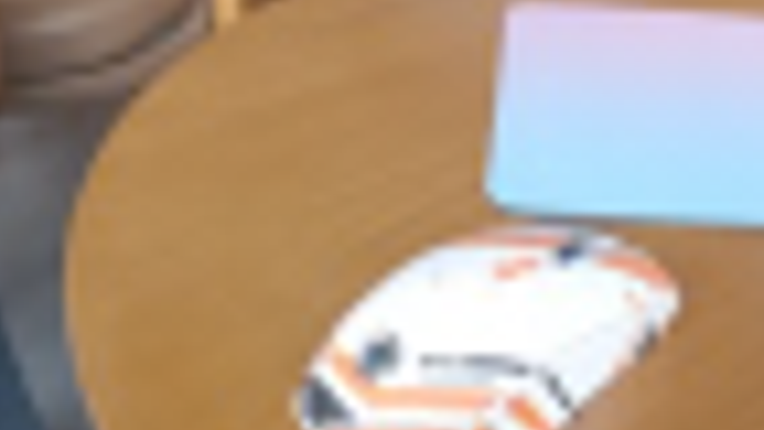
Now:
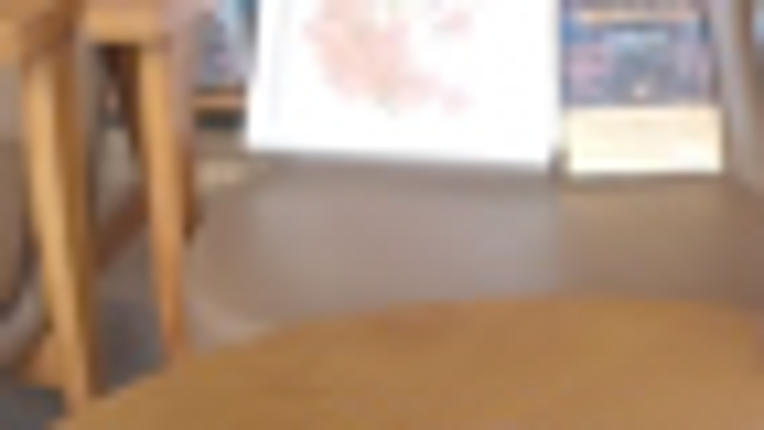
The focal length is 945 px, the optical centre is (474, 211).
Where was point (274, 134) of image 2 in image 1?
out of view
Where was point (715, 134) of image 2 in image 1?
out of view
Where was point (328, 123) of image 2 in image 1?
out of view
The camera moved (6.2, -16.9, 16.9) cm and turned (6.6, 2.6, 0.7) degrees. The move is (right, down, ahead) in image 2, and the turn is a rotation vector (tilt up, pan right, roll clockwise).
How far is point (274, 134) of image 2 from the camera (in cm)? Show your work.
Same point in image 1: out of view, so can't triangulate
Depth by eye ≈ 86.6 cm
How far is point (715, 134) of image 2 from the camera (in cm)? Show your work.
Same point in image 1: out of view, so can't triangulate
Depth by eye ≈ 87.3 cm
